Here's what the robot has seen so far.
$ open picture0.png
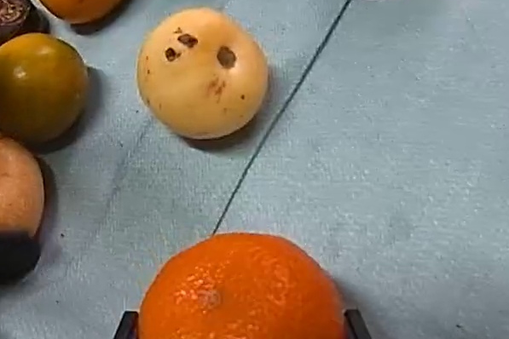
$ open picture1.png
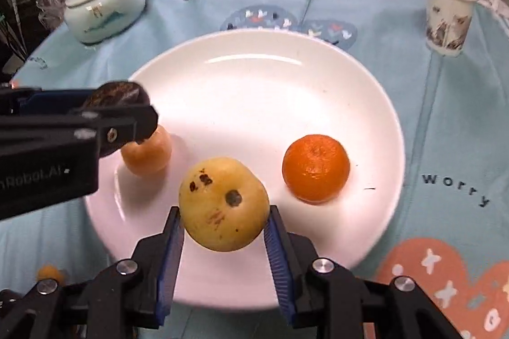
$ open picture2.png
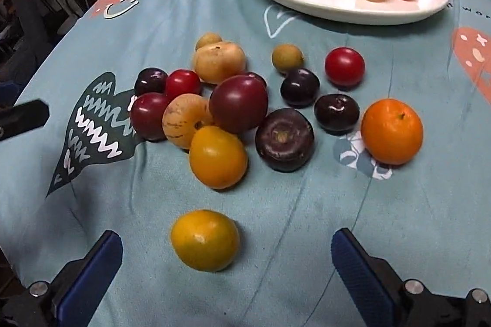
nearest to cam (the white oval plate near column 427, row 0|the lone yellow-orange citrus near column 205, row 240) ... The lone yellow-orange citrus.
